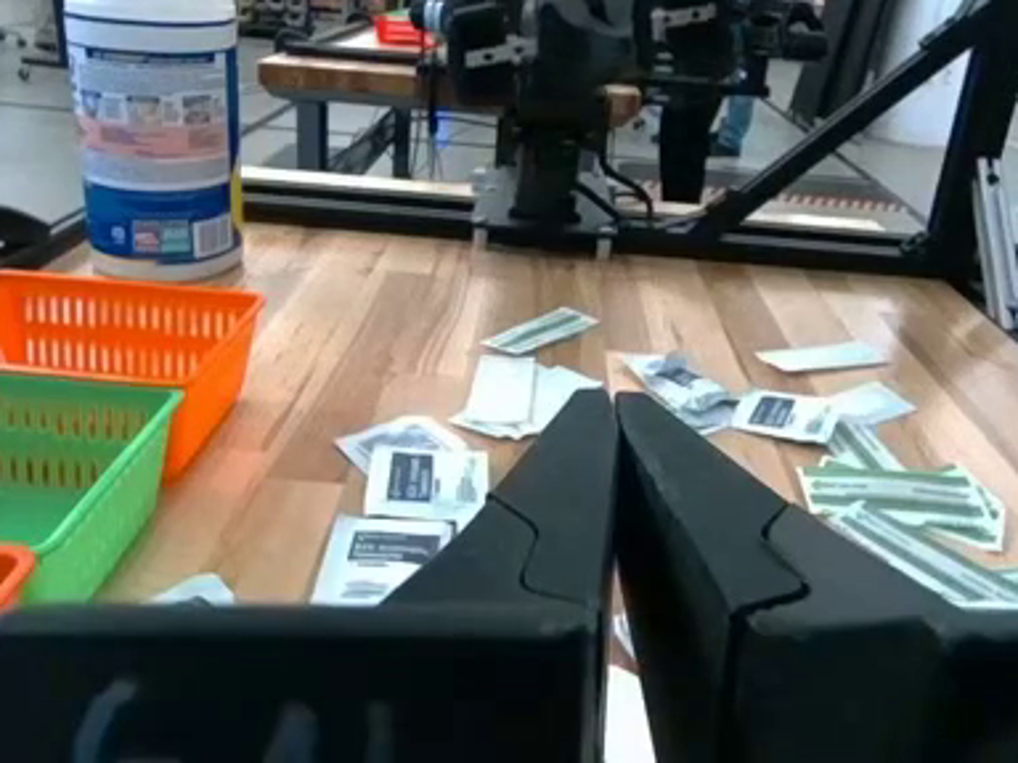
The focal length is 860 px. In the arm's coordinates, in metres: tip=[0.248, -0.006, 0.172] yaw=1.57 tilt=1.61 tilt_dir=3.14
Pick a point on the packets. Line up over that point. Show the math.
Packets: at (483, 398)
Where the gripper would land: below the picture
Error right in the picture ≈ -0.031 m
Error up in the picture ≈ 0.353 m
Picture right, in the arm's axes = (cos(yaw), sin(yaw)) = (cos(1.57), sin(1.57)) = (0.001, 1.000)
Picture up, in the arm's axes = (-sin(yaw), cos(yaw)) = (-1.000, 0.001)
Move = error right * picture right + error up * picture up = -0.031 * (0.001, 1.000) + 0.353 * (-1.000, 0.001) = (-0.353, -0.031) m
Target = tip + move = (0.248, -0.006) + (-0.353, -0.031) = (-0.105, -0.037) m
Distance to move = sqrt((-0.353)^2 + (-0.031)^2) = 0.354 m
Lined up before moving (within 0.02 m)? 0.354 >= 0.02, so no
